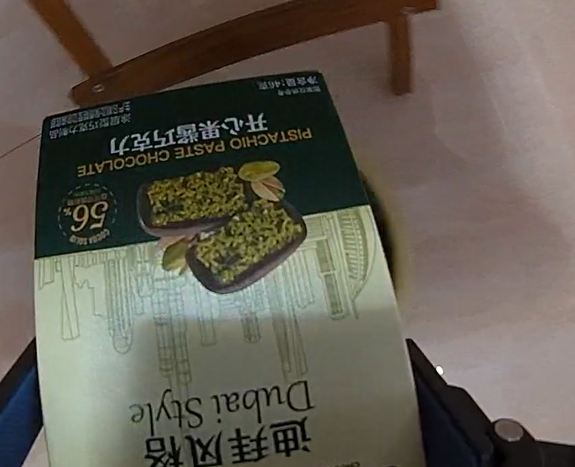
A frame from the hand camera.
| sensor-to-chocolate box at pixel column 221, row 335 distance | 94 mm |
| sensor-to-point at column 340, row 434 distance | 88 mm |
| sensor-to-point at column 480, row 400 distance | 490 mm |
| sensor-to-point at column 288, row 314 distance | 98 mm |
| sensor-to-point at column 74, row 408 distance | 83 mm |
| sensor-to-point at column 199, row 268 distance | 100 mm |
| the point at column 353, row 21 z-depth | 381 mm |
